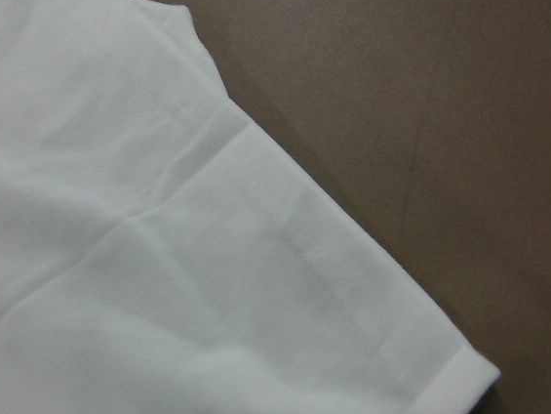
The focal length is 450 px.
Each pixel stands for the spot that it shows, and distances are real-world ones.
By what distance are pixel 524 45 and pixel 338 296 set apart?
0.383ft

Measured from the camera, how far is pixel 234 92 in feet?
0.626

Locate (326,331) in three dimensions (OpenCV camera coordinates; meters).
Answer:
(0.018, 0.043, 0.156)

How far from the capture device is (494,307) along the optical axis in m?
0.148

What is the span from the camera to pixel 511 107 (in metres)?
0.162

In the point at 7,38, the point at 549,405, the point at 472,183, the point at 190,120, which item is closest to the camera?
the point at 549,405

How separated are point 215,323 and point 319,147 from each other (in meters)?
0.077

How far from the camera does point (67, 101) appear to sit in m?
0.203

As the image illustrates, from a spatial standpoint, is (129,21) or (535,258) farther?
(129,21)

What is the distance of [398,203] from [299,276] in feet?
0.146

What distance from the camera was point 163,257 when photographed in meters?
0.175

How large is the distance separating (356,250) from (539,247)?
0.061 metres

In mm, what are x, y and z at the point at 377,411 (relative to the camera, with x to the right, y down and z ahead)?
(33, 66, 145)

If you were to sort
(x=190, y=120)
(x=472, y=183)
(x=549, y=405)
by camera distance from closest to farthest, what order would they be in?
(x=549, y=405) → (x=472, y=183) → (x=190, y=120)

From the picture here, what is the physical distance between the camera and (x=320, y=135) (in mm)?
177

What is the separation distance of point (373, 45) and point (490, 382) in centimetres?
13.0

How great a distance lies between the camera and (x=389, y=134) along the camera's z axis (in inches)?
6.70

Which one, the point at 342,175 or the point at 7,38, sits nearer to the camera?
the point at 342,175

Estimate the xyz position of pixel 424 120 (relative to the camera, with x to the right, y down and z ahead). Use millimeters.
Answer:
(56, -32, 168)

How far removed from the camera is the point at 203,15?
0.204 meters

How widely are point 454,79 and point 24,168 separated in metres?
0.181

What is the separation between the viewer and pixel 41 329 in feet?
0.585
